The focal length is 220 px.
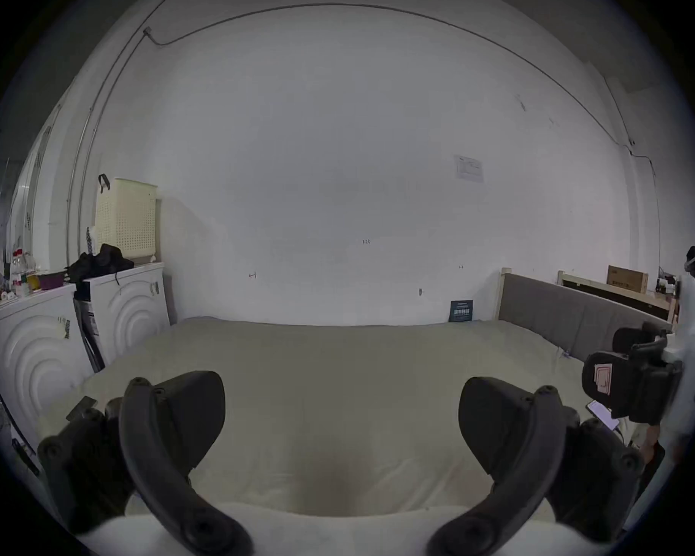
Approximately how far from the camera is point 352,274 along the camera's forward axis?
1.206m

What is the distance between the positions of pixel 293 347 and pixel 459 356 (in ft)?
2.381

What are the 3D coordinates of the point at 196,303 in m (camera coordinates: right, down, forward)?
(-0.976, 0.166, 1.170)

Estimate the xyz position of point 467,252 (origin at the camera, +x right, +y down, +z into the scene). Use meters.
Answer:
(0.757, -0.161, 1.230)

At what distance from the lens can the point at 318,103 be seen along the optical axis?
39.96 inches

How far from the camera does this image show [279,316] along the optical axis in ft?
3.989

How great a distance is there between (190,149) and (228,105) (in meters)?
0.384

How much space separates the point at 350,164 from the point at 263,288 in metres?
0.862

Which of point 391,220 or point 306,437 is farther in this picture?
point 391,220

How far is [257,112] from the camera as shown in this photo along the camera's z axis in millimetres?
998

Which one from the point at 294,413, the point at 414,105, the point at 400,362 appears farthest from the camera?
the point at 414,105

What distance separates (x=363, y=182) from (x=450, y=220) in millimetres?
574

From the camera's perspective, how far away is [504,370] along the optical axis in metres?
0.648

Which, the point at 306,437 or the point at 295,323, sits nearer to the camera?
the point at 306,437

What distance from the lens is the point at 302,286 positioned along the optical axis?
1198mm

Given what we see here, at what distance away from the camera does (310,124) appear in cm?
104.1

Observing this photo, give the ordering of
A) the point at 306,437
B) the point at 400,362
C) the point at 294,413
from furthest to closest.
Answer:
the point at 400,362
the point at 294,413
the point at 306,437

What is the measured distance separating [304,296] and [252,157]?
879mm

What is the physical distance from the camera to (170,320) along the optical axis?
1173mm

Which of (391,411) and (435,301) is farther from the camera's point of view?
(435,301)

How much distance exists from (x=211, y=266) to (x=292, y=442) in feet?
3.665

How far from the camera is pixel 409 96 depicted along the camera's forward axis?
3.381 feet

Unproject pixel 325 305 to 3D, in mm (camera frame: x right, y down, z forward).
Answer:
(-127, 156, 1222)
